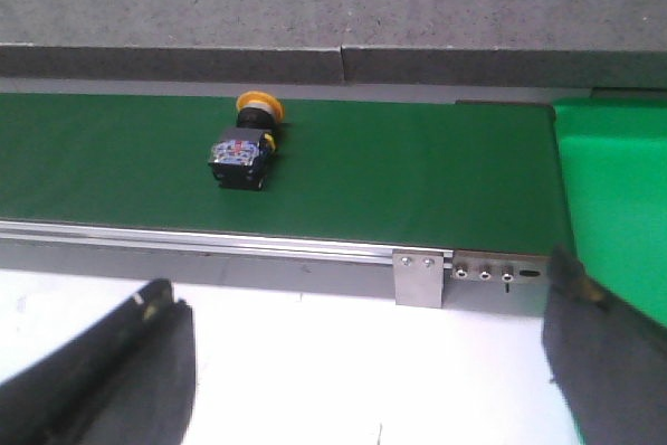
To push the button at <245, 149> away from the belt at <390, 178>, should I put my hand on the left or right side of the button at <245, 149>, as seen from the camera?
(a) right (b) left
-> a
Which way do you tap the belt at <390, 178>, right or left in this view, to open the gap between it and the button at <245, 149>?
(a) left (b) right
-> b
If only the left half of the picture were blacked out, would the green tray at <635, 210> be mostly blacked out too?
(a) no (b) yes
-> a
